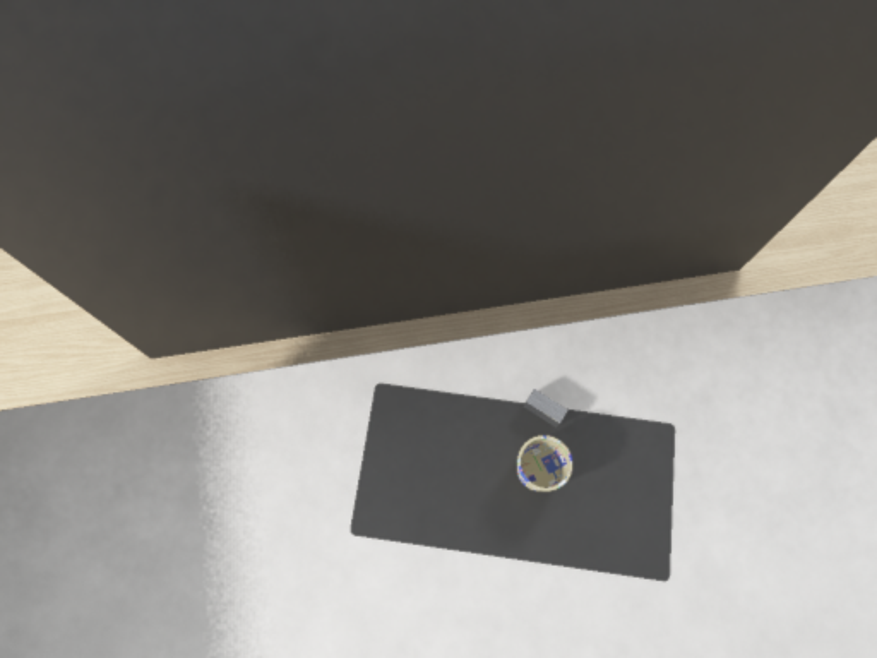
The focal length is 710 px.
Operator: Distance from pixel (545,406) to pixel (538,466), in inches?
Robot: 3.2
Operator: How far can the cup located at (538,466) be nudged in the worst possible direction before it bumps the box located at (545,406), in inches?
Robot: 1.1
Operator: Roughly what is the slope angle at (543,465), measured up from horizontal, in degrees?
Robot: 0
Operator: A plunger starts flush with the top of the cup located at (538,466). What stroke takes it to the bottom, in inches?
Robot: 2.0
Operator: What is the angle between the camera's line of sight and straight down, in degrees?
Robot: 19
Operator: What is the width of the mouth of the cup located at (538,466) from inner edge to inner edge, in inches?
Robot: 2.4
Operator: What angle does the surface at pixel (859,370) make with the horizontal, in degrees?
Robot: 0
